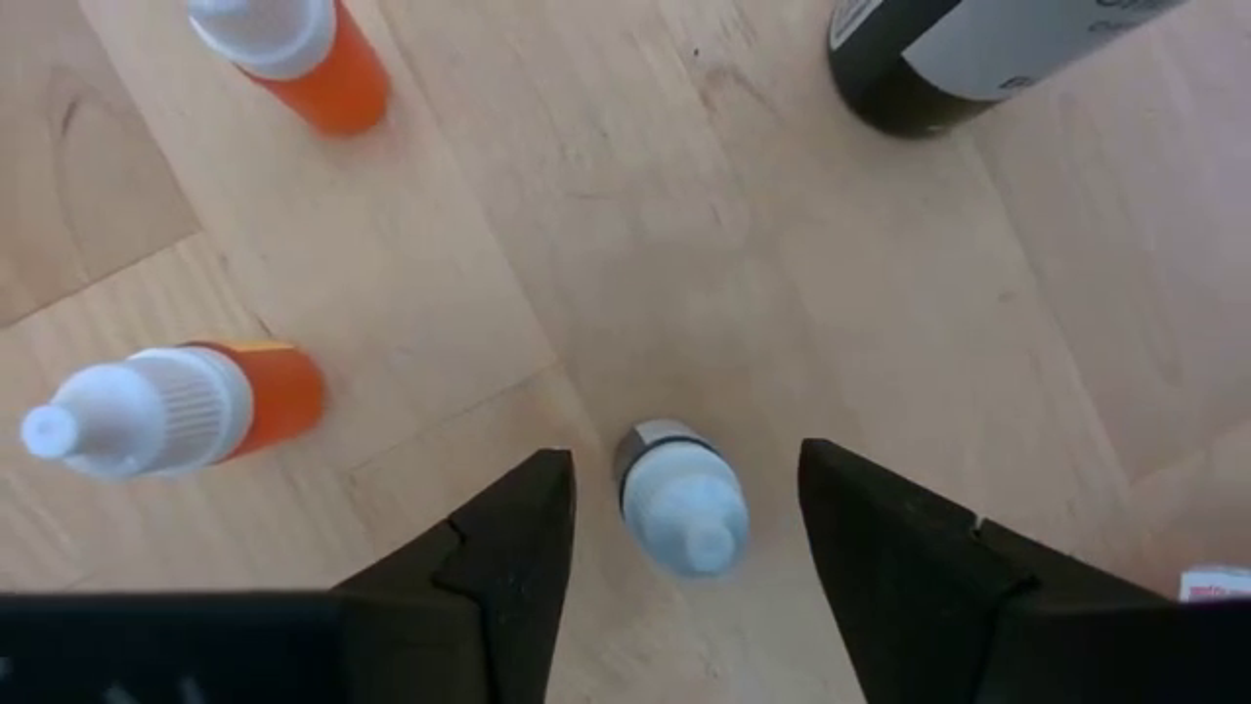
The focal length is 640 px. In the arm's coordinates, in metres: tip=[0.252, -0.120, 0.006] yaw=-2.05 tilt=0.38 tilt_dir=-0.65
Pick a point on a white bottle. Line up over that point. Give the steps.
White bottle: pixel (685, 507)
Where the gripper would land: (689, 462)
Gap right in the picture ≈ -0.005 m
Gap up in the picture ≈ -0.001 m
Picture right, in the arm's axes = (cos(yaw), sin(yaw)) = (cos(-2.05), sin(-2.05)) = (-0.461, -0.887)
Picture up, in the arm's axes = (-sin(yaw), cos(yaw)) = (0.887, -0.461)
Move = gap right × picture right + gap up × picture up = -0.005 × (-0.461, -0.887) + (-0.001) × (0.887, -0.461) = (0.001, 0.005) m
New position = tip + move = (0.252, -0.120) + (0.001, 0.005) = (0.253, -0.115) m
Length of the move = √(0.001² + 0.005²) = 0.005 m
Lined up already (within 0.02 m)? 0.005 < 0.02, so yes
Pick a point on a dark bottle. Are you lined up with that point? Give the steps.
Dark bottle: pixel (931, 57)
Where the gripper would land: (689, 462)
Gap right in the picture ≈ 0.033 m
Gap up in the picture ≈ 0.064 m
Picture right, in the arm's axes = (cos(yaw), sin(yaw)) = (cos(-2.05), sin(-2.05)) = (-0.461, -0.887)
Picture up, in the arm's axes = (-sin(yaw), cos(yaw)) = (0.887, -0.461)
Move = gap right × picture right + gap up × picture up = 0.033 × (-0.461, -0.887) + 0.064 × (0.887, -0.461) = (0.042, -0.059) m
New position = tip + move = (0.252, -0.120) + (0.042, -0.059) = (0.294, -0.179) m
Length of the move = √(0.042² + (-0.059)²) = 0.072 m
Lined up (within 0.02 m)? 0.072 ≥ 0.02, so no
